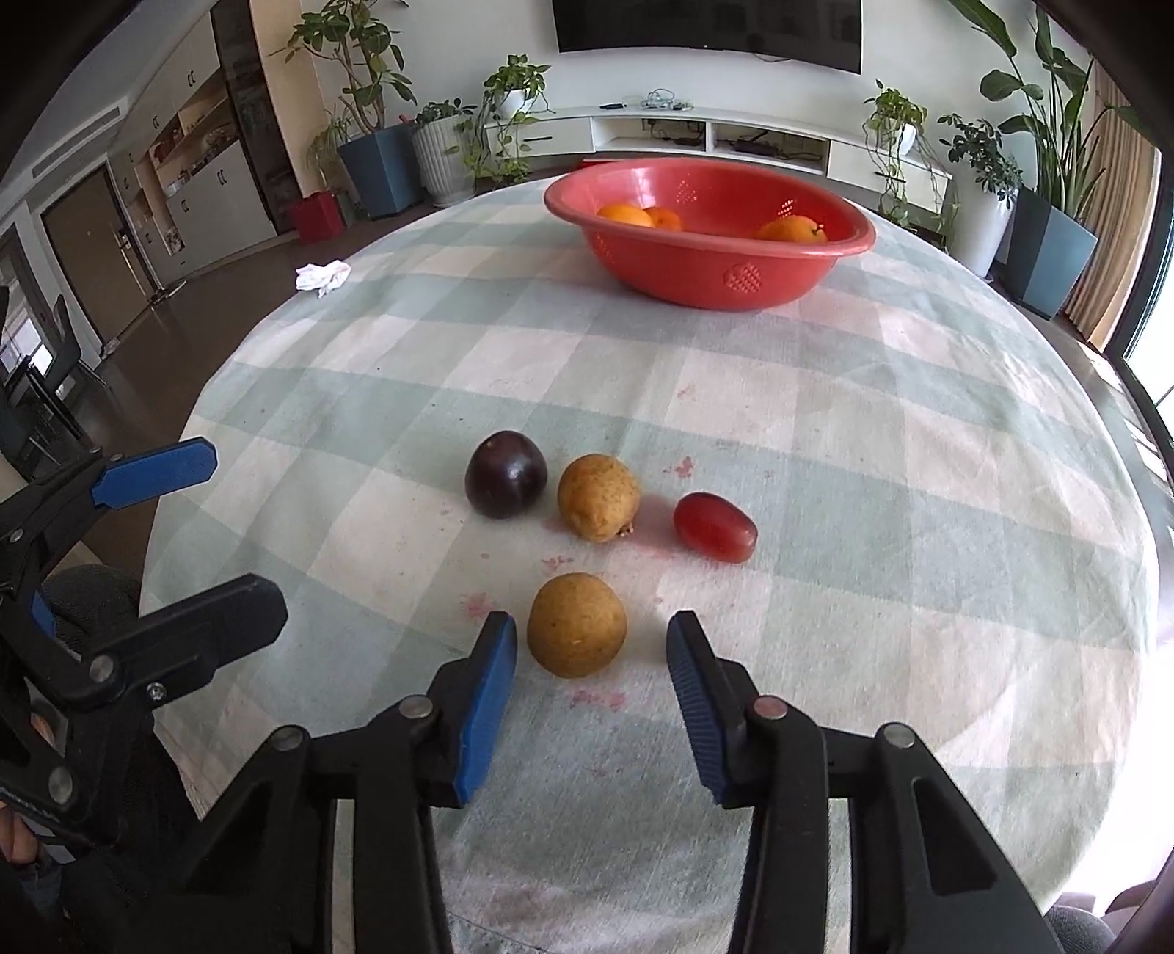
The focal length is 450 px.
Q: If a robot mixed up left and right and fetched what it thought was the left one of the dark purple plum and the red grape-like fruit seen at (714, 525) in this image, which would it bring, the red grape-like fruit seen at (714, 525) or the dark purple plum?
A: the red grape-like fruit
Q: Answer false or true: the red grape-like fruit seen at (714, 525) is to the left of the dark purple plum.
A: false
